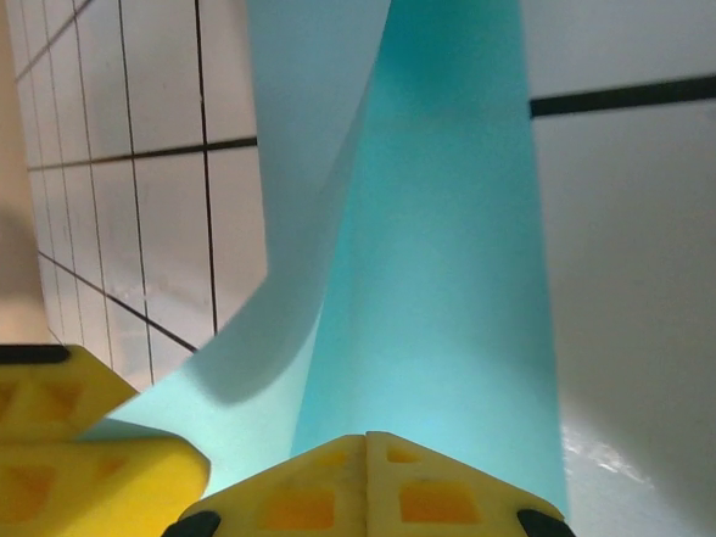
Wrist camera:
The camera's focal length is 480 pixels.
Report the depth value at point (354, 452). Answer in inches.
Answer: 3.2 in
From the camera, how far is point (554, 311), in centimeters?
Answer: 9.9 cm
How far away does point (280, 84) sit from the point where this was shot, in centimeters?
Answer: 16.2 cm
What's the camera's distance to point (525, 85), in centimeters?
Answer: 9.8 cm
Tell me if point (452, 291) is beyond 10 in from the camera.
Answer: no
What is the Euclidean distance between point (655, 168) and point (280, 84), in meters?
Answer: 0.119 m
